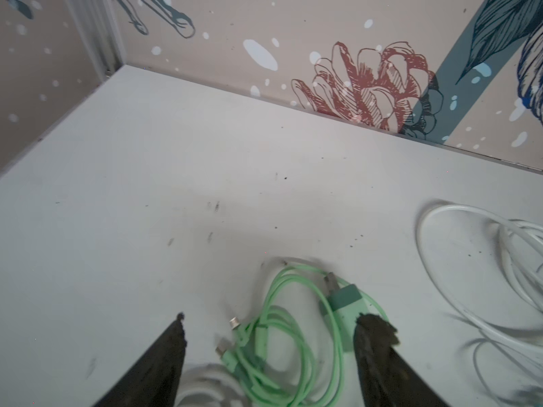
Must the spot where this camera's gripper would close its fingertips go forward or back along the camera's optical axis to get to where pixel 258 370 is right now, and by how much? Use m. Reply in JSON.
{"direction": "forward", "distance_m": 0.087}

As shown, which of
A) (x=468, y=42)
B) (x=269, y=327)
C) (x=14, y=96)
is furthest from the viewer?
(x=468, y=42)

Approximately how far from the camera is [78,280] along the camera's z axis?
207mm

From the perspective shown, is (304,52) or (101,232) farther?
(304,52)

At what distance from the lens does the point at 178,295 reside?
0.703ft

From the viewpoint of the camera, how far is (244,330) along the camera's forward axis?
0.192 metres

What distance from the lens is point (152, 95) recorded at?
356 mm

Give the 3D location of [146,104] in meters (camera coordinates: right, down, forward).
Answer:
(-0.190, -0.142, 0.343)

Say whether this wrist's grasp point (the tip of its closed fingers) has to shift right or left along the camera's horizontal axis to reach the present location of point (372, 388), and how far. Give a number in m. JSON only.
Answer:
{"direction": "right", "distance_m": 0.037}

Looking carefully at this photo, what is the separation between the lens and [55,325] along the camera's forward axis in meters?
0.187

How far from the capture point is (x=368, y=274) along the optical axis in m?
0.255

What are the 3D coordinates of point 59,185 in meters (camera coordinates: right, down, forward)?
(-0.237, -0.019, 0.252)

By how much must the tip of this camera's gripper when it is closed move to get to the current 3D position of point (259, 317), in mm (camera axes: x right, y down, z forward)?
(-8, 46, 111)

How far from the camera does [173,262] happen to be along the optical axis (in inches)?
9.01

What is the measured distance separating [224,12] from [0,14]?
272 mm

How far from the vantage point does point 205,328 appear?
0.669ft

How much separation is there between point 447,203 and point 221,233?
12.57 inches

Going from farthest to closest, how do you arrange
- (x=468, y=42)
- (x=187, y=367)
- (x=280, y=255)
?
(x=468, y=42) → (x=280, y=255) → (x=187, y=367)

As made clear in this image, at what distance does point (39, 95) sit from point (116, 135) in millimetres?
146

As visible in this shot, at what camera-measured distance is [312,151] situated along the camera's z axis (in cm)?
34.4

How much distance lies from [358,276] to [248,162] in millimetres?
189

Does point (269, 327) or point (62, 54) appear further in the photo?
point (62, 54)

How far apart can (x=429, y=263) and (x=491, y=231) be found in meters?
0.131

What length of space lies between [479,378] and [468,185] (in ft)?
0.833

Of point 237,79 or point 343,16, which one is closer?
point 343,16

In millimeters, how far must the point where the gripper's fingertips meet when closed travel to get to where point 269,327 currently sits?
132

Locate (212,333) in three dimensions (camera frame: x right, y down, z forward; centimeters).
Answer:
(-5.2, 10.7, 20.3)
